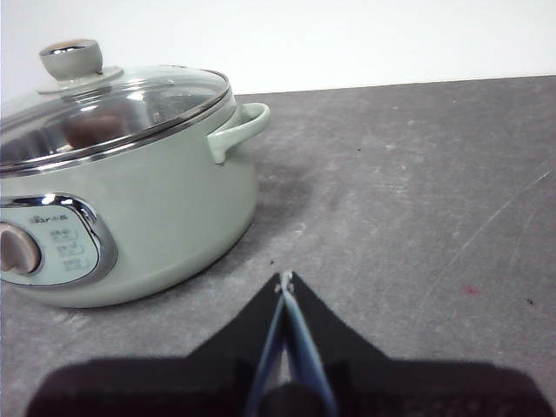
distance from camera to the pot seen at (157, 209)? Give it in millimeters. Around 285 mm.
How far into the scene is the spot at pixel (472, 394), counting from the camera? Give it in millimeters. Around 53 mm.
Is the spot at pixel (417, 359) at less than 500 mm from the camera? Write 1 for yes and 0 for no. 1
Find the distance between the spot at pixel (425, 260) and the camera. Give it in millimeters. Around 320 mm.
